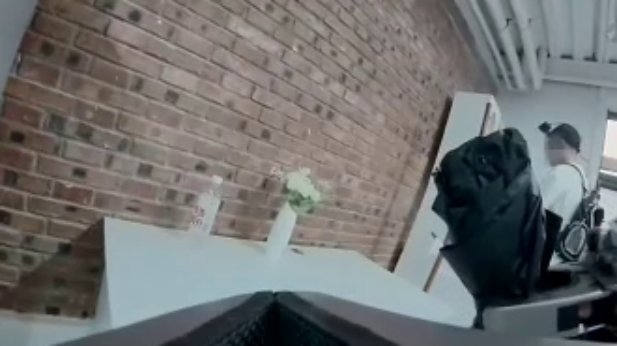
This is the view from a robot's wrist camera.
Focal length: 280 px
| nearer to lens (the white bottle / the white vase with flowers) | white bottle |
